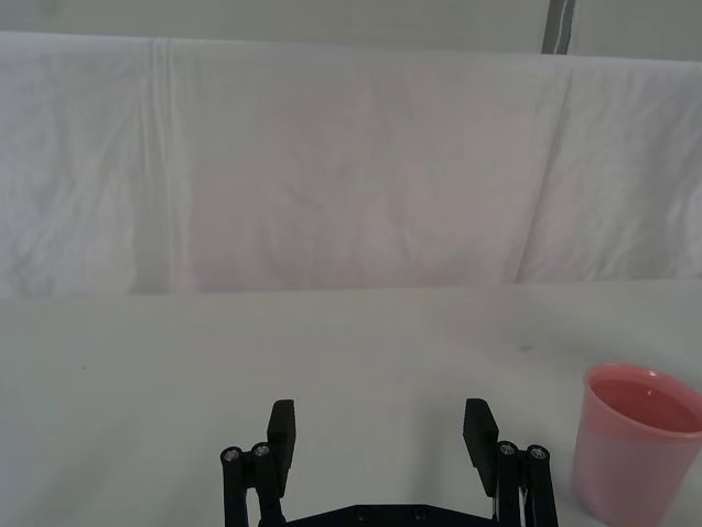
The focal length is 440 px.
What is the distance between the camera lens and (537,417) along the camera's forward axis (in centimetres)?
37.3

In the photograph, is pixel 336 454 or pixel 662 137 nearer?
pixel 336 454

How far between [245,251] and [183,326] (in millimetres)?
143

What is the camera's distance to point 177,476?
31.1 centimetres

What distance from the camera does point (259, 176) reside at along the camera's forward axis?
1.830 ft

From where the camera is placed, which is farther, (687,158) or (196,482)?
(687,158)

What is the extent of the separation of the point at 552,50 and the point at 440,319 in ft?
1.423

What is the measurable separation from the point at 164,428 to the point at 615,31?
76.8 centimetres

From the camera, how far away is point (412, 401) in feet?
1.274

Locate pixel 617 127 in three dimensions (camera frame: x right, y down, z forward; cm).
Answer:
(36.3, -18.5, 58.6)

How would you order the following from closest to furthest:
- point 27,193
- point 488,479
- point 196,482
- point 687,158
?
1. point 488,479
2. point 196,482
3. point 27,193
4. point 687,158

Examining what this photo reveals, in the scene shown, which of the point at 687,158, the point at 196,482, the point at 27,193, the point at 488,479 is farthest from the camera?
the point at 687,158

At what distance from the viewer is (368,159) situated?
1.847ft

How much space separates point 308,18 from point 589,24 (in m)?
0.402

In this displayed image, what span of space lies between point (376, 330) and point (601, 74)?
0.436 metres

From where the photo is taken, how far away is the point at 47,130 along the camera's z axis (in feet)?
1.666

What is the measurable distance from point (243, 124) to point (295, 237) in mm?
161

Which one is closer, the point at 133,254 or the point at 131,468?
the point at 131,468

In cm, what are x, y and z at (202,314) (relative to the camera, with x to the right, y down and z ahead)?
(-17.7, 6.1, 52.1)

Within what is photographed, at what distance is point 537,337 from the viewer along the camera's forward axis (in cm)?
48.5

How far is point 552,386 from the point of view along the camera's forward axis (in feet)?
1.341

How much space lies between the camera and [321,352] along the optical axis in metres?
0.455

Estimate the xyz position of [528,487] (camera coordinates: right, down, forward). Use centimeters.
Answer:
(5.4, 6.8, 13.2)
